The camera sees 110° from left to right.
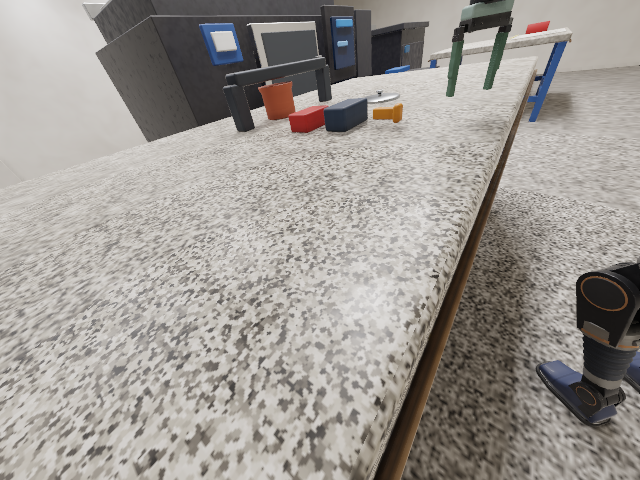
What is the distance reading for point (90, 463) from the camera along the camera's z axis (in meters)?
0.13

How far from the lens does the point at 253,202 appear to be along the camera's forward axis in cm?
36.3

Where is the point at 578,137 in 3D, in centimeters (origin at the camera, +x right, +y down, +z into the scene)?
(266.4, -105.6, 233.1)

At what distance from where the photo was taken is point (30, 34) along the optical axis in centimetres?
331.6

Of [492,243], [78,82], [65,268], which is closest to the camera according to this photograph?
[65,268]

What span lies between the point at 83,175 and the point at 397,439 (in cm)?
96.9

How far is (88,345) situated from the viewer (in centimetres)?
19.6

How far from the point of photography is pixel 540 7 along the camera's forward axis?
186.13 inches

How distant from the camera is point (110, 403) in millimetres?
156

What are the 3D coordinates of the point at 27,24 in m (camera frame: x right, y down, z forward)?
(-4.235, -3.120, 3.274)

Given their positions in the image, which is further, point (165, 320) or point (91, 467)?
point (165, 320)

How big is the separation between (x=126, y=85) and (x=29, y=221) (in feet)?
10.33

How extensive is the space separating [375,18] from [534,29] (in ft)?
15.88

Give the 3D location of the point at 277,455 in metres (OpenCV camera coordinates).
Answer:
(-0.023, 0.116, 0.122)

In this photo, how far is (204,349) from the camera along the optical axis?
176 millimetres

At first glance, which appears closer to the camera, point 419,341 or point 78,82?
point 419,341

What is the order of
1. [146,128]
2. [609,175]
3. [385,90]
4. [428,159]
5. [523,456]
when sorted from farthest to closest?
[146,128], [609,175], [385,90], [523,456], [428,159]

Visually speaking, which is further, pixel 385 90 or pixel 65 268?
pixel 385 90

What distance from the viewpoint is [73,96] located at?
379.3 cm

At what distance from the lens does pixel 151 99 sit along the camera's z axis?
238.4 cm

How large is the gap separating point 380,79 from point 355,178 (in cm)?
153.6

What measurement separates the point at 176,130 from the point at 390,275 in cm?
301.8

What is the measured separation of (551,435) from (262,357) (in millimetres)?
1071
